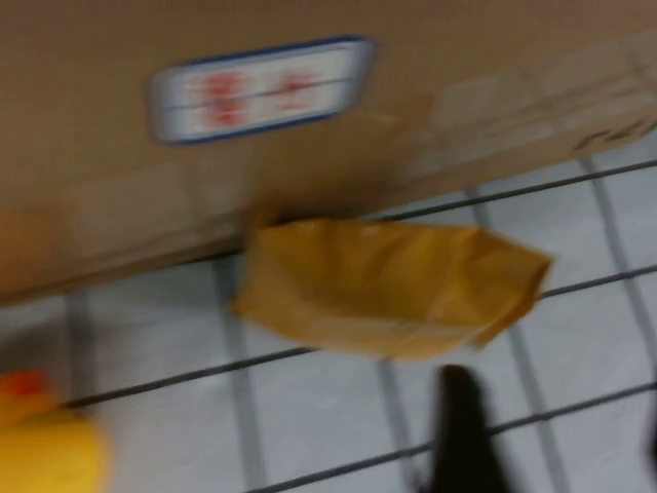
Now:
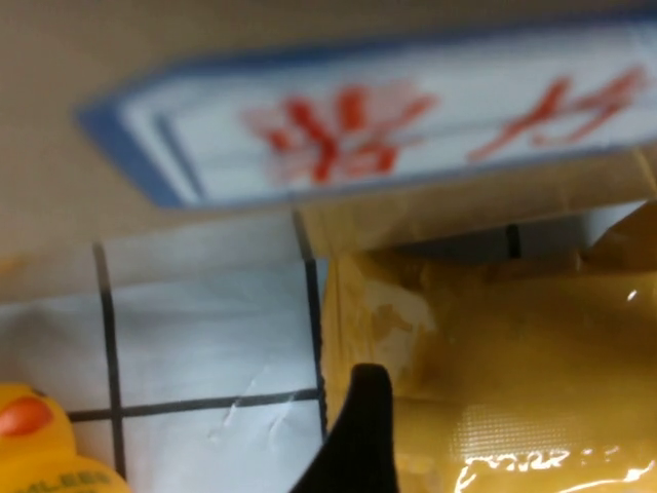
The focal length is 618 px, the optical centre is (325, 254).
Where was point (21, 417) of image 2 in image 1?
[25, 383]
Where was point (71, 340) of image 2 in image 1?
[50, 359]
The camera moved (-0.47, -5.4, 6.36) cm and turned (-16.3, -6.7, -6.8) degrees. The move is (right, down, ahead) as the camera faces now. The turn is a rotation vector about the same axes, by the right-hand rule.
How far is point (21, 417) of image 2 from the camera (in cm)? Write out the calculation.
Match in image 1: (25, 383)
Lens distortion: small
Without the rotation = (25, 383) rotated by (16.3, 6.7, 6.8) degrees = (110, 173)
Disparity in y = 173 - 417 = -244 px
Pixels from centre = 173 - 254 = -81 px
Depth = (focal length · move down - pixels from centre · move ahead) / disparity = (618 · (-5.4) - (-81) · 6.36) / (-244) = (-3337.2 - (-515.16)) / (-244) = -2822.04 / (-244) = 11.6 cm
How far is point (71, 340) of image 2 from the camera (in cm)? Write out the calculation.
Match in image 1: (50, 359)
Lens distortion: small
Without the rotation = (50, 359) rotated by (16.3, 6.7, 6.8) degrees = (133, 154)
Disparity in y = 154 - 340 = -186 px
Pixels from centre = 154 - 254 = -100 px
Depth = (focal length · move down - pixels from centre · move ahead) / disparity = (618 · (-5.4) - (-100) · 6.36) / (-186) = (-3337.2 - (-636)) / (-186) = -2701.2 / (-186) = 14.5 cm
